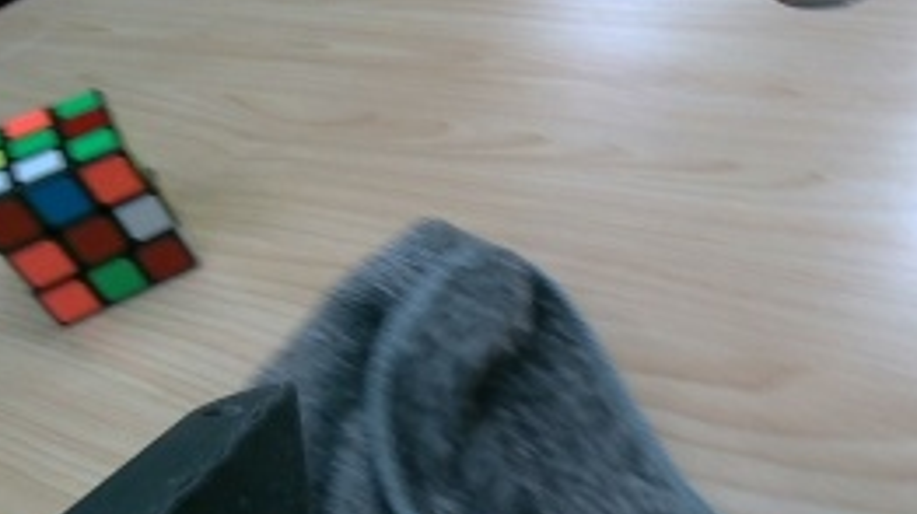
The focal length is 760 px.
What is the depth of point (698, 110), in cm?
33.0
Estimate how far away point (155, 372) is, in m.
0.269
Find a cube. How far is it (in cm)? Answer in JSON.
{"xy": [61, 204], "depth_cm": 26.4}
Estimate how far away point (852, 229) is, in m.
0.268
